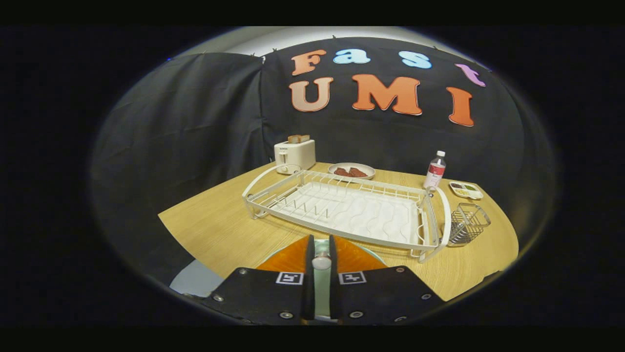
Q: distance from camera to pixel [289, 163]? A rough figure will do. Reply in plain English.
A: The depth of pixel [289, 163] is 65 centimetres.
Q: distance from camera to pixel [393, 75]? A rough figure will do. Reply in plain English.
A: The depth of pixel [393, 75] is 54 centimetres.
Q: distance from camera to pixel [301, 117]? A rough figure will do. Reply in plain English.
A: The depth of pixel [301, 117] is 86 centimetres.
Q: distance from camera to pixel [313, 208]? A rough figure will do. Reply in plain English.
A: The depth of pixel [313, 208] is 43 centimetres.
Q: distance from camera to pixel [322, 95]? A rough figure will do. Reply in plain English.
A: The depth of pixel [322, 95] is 75 centimetres.
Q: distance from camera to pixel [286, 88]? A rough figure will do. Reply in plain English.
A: The depth of pixel [286, 88] is 82 centimetres.
